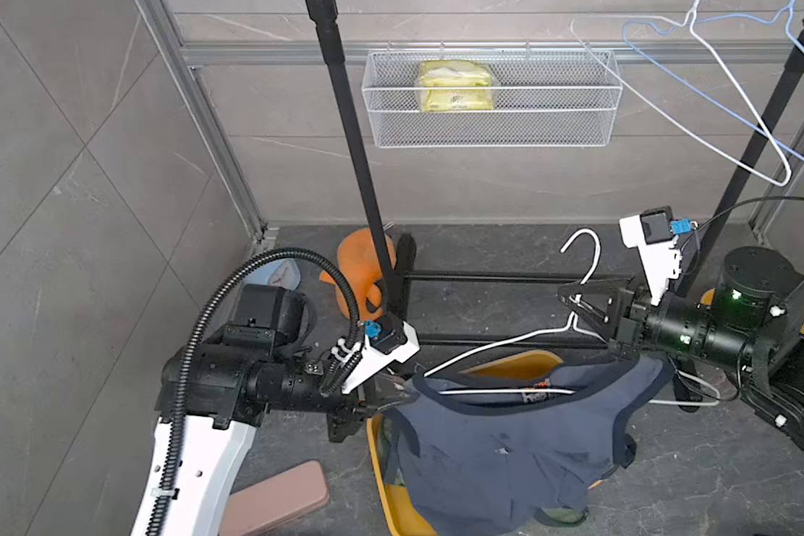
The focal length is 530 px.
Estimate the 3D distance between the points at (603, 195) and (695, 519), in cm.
68.4
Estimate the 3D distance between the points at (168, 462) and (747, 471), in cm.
85.0
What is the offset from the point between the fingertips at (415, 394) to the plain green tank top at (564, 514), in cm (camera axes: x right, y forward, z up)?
20.1, 12.9, -20.5
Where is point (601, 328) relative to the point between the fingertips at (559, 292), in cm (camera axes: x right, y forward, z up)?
4.0, -2.9, -3.6
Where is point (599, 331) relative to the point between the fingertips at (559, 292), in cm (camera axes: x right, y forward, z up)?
3.8, -3.0, -4.0
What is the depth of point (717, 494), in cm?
85.2
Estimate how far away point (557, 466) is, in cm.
74.1
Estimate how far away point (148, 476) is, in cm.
41.2
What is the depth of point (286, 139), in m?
1.095
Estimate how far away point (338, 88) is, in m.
0.681
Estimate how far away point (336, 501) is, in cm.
84.3
